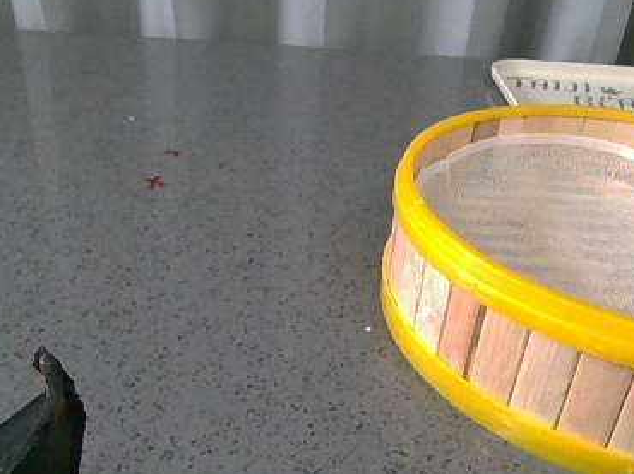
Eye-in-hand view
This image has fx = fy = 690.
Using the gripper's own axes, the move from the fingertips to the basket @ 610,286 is 13.0cm right, 9.3cm down and 18.2cm forward.
